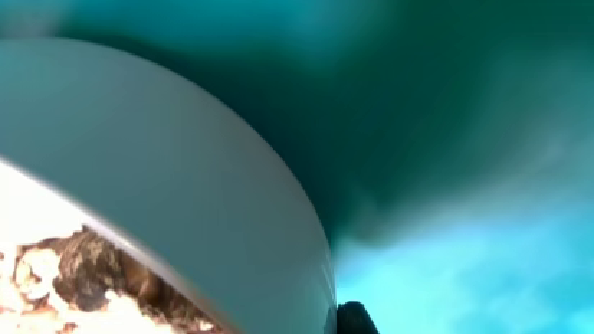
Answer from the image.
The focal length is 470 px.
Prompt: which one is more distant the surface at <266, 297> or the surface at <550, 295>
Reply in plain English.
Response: The farther one is the surface at <550, 295>.

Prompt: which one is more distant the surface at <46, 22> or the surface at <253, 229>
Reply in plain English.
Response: The farther one is the surface at <46, 22>.

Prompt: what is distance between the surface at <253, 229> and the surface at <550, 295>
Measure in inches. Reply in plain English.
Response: It comes to 2.8 inches.

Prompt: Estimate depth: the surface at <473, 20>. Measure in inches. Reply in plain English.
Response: Maybe 2.8 inches.

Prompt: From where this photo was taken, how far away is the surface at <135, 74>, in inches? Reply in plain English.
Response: I'd say 3.2 inches.

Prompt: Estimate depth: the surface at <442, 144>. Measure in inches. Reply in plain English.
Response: Roughly 3.4 inches from the viewpoint.

